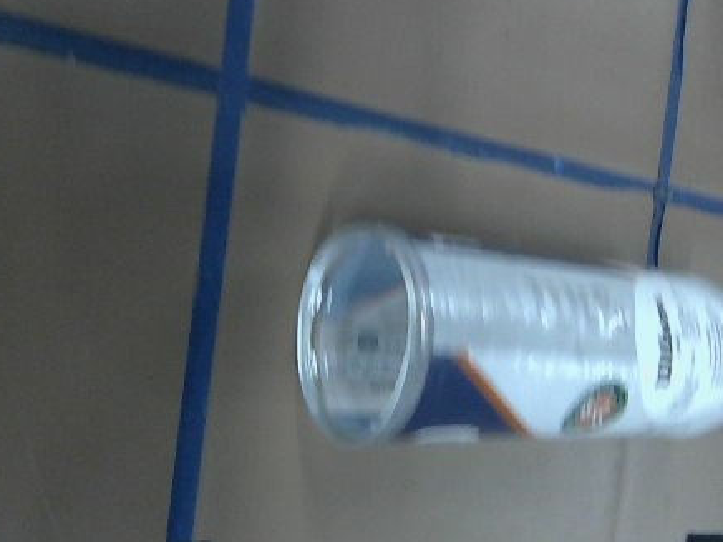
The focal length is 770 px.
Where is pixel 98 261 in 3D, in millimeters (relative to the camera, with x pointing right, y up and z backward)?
(-89, 3, -263)

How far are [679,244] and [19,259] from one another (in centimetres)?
33.2

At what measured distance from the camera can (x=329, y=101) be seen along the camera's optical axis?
0.996ft

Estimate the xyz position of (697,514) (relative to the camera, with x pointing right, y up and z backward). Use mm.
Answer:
(197, -143, -443)

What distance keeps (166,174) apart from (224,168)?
0.022 meters

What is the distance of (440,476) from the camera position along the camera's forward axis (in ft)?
1.126

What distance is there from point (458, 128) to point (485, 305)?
0.313 ft

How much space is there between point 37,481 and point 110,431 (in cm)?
2.7

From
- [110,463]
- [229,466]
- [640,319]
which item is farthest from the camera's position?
[640,319]

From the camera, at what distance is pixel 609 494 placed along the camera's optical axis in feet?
1.320

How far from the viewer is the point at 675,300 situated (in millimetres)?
341

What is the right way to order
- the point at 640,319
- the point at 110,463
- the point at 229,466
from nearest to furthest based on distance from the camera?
1. the point at 110,463
2. the point at 229,466
3. the point at 640,319

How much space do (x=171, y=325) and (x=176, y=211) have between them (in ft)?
0.134

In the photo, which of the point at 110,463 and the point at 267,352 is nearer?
the point at 110,463

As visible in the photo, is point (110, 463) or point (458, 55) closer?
point (110, 463)

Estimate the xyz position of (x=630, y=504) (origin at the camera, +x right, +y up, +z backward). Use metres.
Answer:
(0.147, -0.127, -0.411)

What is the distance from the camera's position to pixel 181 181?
0.276 m

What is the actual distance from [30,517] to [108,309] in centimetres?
7.3

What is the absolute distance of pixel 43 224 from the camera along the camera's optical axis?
0.831ft

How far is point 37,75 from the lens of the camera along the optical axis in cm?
25.0

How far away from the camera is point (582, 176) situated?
378mm

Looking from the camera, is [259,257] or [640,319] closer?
[259,257]

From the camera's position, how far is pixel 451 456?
1.136 ft
